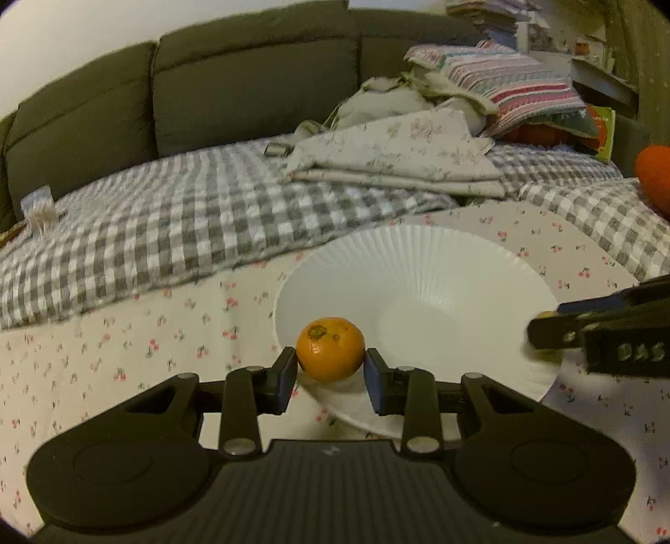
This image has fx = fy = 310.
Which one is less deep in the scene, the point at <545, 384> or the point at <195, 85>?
point at <545, 384>

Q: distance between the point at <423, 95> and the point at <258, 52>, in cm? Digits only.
45.3

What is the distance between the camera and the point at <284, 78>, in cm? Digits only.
67.9

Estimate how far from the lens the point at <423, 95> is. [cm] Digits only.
57.1

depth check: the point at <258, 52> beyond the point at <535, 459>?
Yes

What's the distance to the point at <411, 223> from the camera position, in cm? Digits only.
33.8

